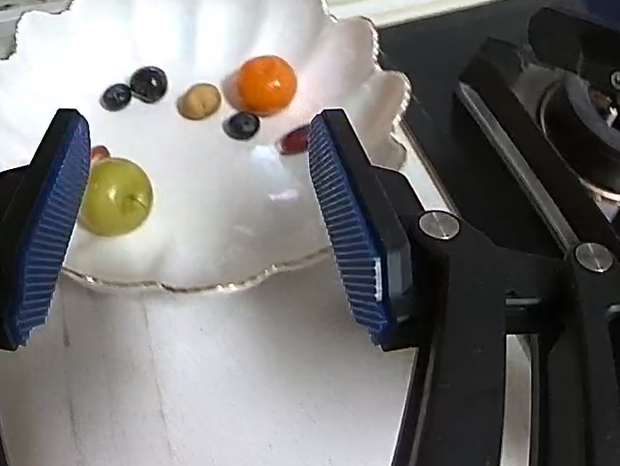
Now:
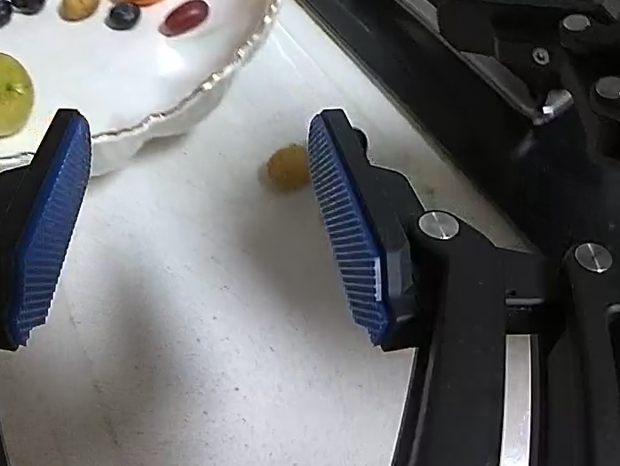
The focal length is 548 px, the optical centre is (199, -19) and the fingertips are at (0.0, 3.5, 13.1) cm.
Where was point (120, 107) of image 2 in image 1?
[234, 224]
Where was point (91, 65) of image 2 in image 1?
[206, 172]
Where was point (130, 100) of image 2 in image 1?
[243, 220]
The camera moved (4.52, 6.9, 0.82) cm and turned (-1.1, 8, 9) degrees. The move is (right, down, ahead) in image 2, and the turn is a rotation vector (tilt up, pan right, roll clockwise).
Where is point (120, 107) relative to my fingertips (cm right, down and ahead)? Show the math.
Same point in image 1: (234, 224)
Lens distortion: too large to triangulate
Depth by eye: about 31.5 cm
Right of the camera: about -4.7 cm
Down from the camera: about 7.4 cm
Offset = (right, down, depth) - fingertips = (-4.7, 7.4, 31.5) - (0.0, 3.5, 13.1) = (-4.7, 3.9, 18.4) cm
Between the fingers? no
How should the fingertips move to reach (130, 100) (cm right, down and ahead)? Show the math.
Same point in image 1: (243, 220)
Lens distortion: too large to triangulate
Depth by eye: about 31.8 cm
Right of the camera: about -4.1 cm
Down from the camera: about 7.1 cm
Offset = (right, down, depth) - fingertips = (-4.1, 7.1, 31.8) - (0.0, 3.5, 13.1) = (-4.1, 3.6, 18.7) cm
Between the fingers? no
